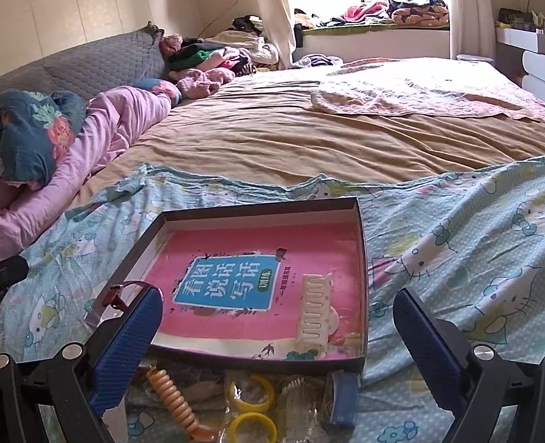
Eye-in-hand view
Comparing how far pixel <355, 375> and the cartoon-cat sheet seen at <494, 258> are from the camera, the farther is the cartoon-cat sheet seen at <494, 258>.
The distance from the cartoon-cat sheet seen at <494, 258> to the blue clip seen at <344, 399> is 9.1 in.
Given the blue clip seen at <344, 399> and pixel <278, 60>, the farther one from the lens is pixel <278, 60>.
In this photo, of pixel <52, 42> and pixel <438, 437>, the more distant one is pixel <52, 42>.
Pixel <349, 127> is at a depth of 26.7 in.
The estimated depth of pixel <178, 363> from the camera is 9.4 in.
